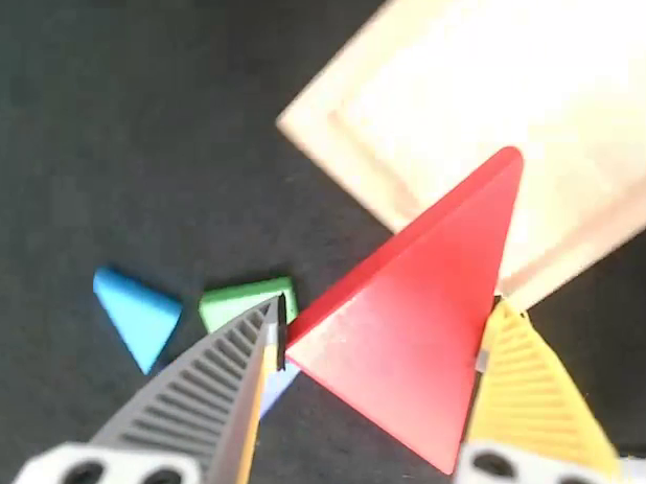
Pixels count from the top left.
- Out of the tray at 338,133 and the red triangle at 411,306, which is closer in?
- Should be the red triangle.
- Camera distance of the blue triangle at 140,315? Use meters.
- It's about 0.176 m away.
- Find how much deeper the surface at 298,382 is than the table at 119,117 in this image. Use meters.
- Something like 0.059 m.
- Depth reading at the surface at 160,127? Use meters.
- Depth: 0.151 m.
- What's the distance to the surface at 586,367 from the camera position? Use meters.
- Close to 0.209 m.
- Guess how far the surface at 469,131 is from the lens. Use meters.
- Roughly 0.152 m.
